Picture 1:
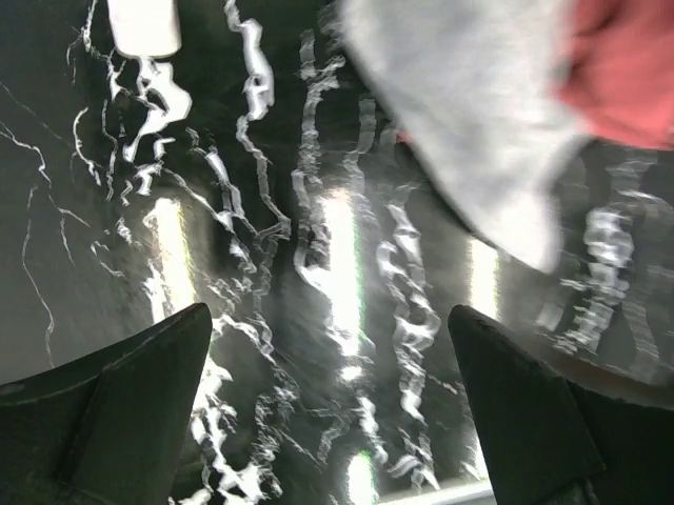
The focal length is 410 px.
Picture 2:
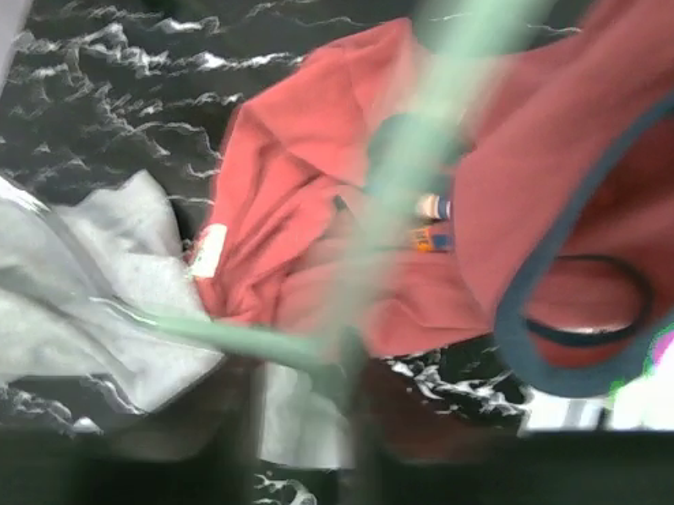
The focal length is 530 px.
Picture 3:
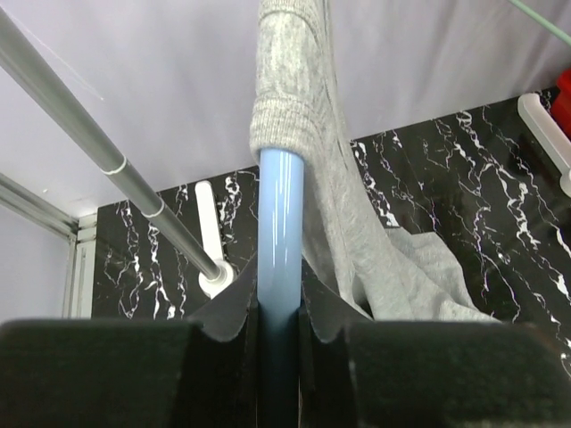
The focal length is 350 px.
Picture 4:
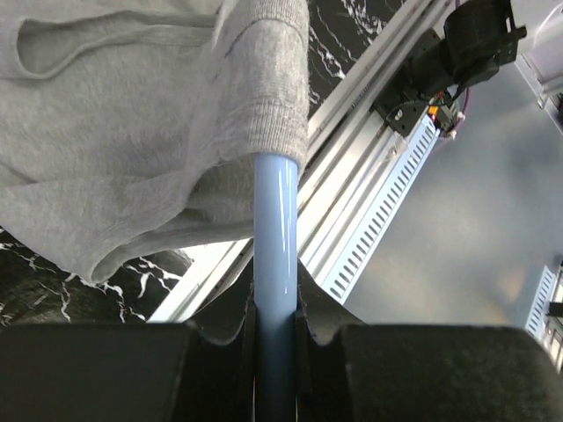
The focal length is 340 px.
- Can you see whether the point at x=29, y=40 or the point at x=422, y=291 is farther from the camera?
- The point at x=422, y=291.
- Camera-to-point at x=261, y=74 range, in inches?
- Approx. 3.8 inches.
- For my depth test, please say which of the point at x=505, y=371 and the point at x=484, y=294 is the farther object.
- The point at x=484, y=294.
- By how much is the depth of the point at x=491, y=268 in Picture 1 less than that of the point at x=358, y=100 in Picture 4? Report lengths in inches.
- 7.0 inches.
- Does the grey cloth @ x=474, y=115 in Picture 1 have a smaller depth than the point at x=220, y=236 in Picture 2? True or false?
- True.
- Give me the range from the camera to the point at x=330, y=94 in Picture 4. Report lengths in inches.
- Approx. 17.5 inches.
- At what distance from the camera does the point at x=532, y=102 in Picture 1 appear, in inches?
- Approx. 8.1 inches.
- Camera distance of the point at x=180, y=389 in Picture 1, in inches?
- Approx. 4.6 inches.
